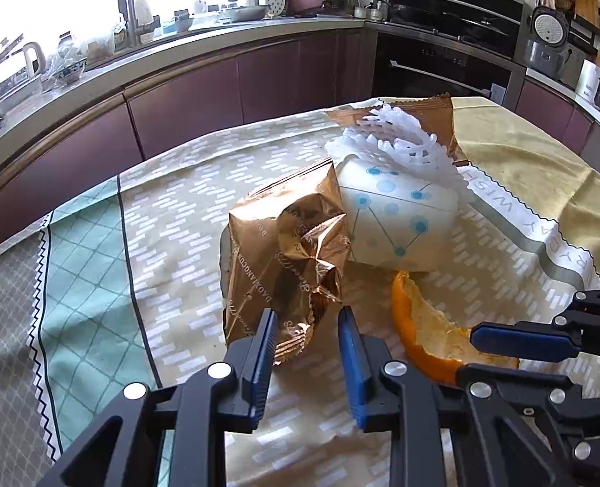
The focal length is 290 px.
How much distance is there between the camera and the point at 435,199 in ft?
0.470

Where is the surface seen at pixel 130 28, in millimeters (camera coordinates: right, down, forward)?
(-615, -774, 677)

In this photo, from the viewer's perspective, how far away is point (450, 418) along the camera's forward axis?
61mm

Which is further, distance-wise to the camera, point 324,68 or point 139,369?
point 324,68

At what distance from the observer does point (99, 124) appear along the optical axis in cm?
40.9

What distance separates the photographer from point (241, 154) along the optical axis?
26.8 cm

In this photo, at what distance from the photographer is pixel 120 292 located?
6.40 inches

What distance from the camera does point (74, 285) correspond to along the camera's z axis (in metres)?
0.163

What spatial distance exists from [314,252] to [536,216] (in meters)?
0.255

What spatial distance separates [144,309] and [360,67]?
174.4cm

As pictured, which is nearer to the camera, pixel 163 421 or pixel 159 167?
pixel 163 421

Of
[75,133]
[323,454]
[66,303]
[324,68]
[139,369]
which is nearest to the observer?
[323,454]

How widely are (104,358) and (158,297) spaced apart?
0.177ft

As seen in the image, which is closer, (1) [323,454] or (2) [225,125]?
(1) [323,454]

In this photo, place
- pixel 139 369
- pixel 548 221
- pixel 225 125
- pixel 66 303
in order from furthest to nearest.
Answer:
pixel 225 125, pixel 548 221, pixel 66 303, pixel 139 369

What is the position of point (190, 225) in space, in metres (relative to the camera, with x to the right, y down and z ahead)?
(-0.082, -0.014, 0.205)

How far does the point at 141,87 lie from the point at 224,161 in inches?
15.73

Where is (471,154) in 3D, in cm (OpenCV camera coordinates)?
(20.3, -10.7, 28.8)

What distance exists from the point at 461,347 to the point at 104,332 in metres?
0.198

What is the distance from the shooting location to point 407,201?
0.474 ft

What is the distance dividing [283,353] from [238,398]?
0.048 m

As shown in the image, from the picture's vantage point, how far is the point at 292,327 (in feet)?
0.384

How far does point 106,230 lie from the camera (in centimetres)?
20.0
